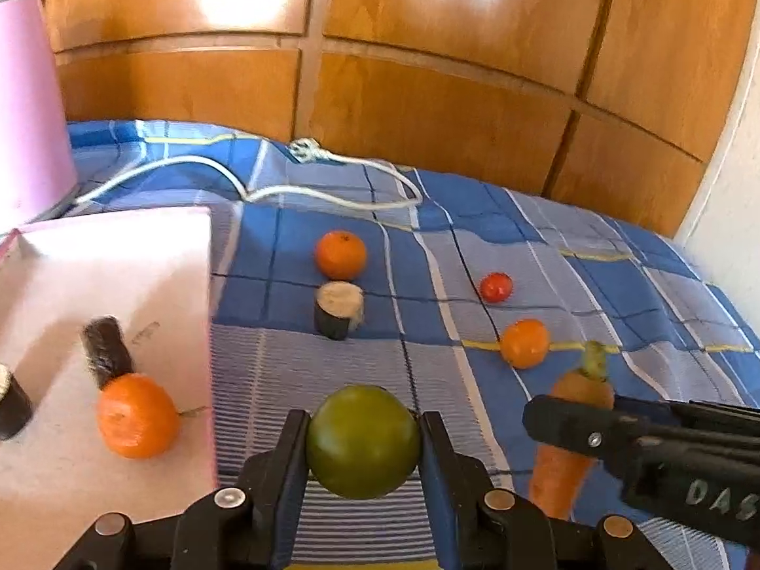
(1) In this photo, with respect to the green fruit at (363, 439), does the pink tray at (29, 301) appear left or right?
Solution: left
(2) Which way in the image, up or down, should the robot move the green fruit at (363, 439) to put it at the pink tray at (29, 301)?
Solution: up
(3) which direction does the green fruit at (363, 439) need to be dragged to reach the orange at (137, 419), right or left?
Solution: left
(4) Which direction in the image, down or up, should the pink tray at (29, 301) be moved toward the orange at (137, 419)?
Solution: down
(5) From this view, does the green fruit at (363, 439) appear narrower than 47 millimetres?
Solution: Yes.
(6) is the orange at (137, 419) farther from the camera than the green fruit at (363, 439) or closer? one word please
Solution: farther
